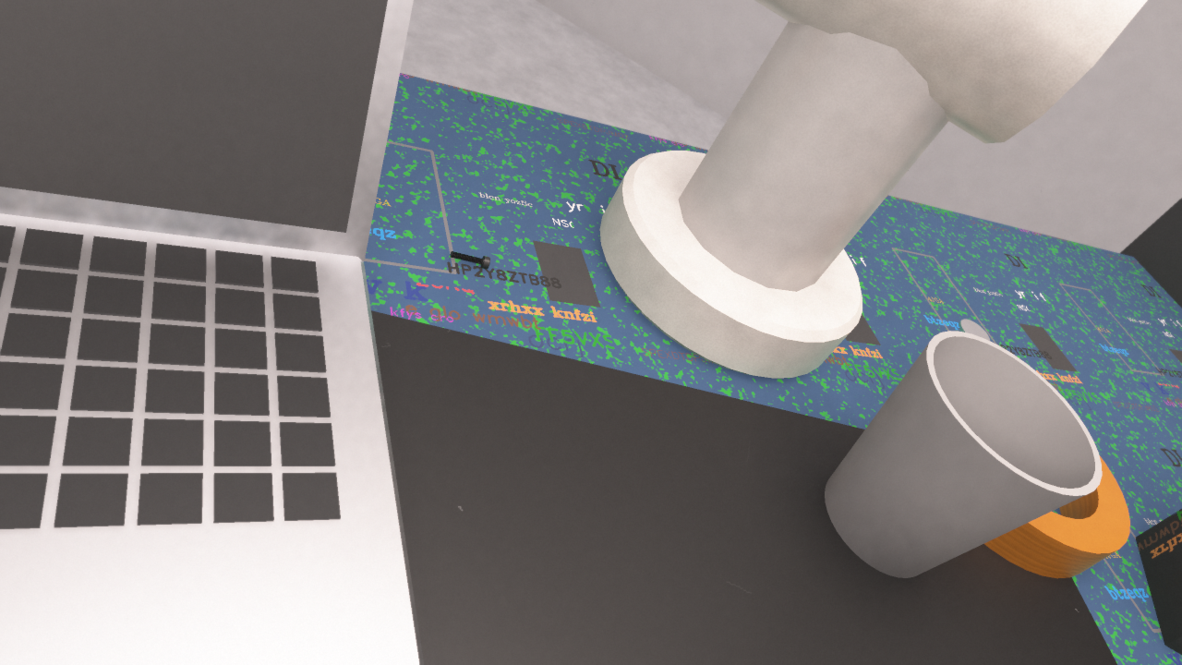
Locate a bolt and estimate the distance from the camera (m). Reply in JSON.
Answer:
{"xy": [472, 259], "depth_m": 0.375}

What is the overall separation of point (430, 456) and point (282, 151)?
4.84 inches

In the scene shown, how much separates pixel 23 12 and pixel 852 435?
36.9 centimetres

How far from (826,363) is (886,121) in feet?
0.48

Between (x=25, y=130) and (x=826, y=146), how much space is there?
0.963ft

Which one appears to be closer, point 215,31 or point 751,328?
point 215,31

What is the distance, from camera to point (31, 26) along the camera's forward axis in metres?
0.26

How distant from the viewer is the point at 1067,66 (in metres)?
0.30

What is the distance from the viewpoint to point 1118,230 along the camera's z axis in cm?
237.3

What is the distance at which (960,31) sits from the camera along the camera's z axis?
0.30 meters

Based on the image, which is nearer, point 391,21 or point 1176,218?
point 391,21

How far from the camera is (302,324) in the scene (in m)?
0.29

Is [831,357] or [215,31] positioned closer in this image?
[215,31]

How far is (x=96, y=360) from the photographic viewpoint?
0.833 feet

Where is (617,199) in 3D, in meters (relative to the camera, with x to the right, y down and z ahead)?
(0.013, -0.067, 0.420)

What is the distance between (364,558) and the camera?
0.25 m

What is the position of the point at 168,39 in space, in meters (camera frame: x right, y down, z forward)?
(-0.138, -0.096, 0.273)

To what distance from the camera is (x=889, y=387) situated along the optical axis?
0.45 m
